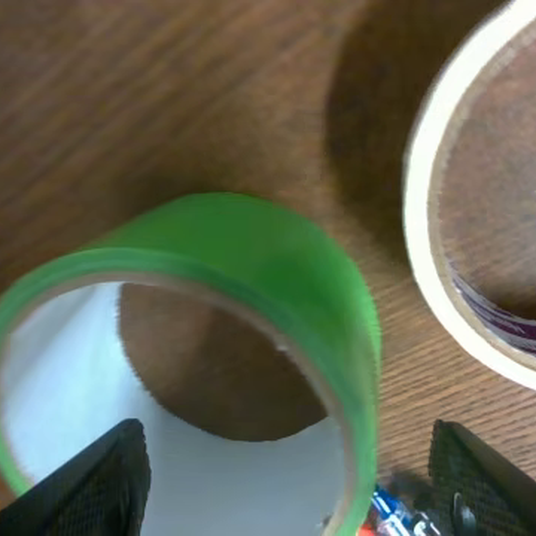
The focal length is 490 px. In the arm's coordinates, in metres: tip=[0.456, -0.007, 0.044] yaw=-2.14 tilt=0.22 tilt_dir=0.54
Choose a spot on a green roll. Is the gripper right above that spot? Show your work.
Green roll: pixel (222, 247)
Spot straight below the gripper: (327, 327)
Error right in the image ≈ -0.016 m
Error up in the image ≈ 0.036 m
Image right, in the arm's axes = (cos(yaw), sin(yaw)) = (cos(-2.14), sin(-2.14)) = (-0.539, -0.842)
Image up, in the arm's axes = (-sin(yaw), cos(yaw)) = (0.842, -0.539)
Move = error right × image right + error up × image up = -0.016 × (-0.539, -0.842) + 0.036 × (0.842, -0.539) = (0.039, -0.006) m
New position = tip + move = (0.456, -0.007) + (0.039, -0.006) = (0.495, -0.013) m
Length of the move = √(0.039² + (-0.006)²) = 0.039 m
Lined up (within 0.02 m)? 0.039 ≥ 0.02, so no
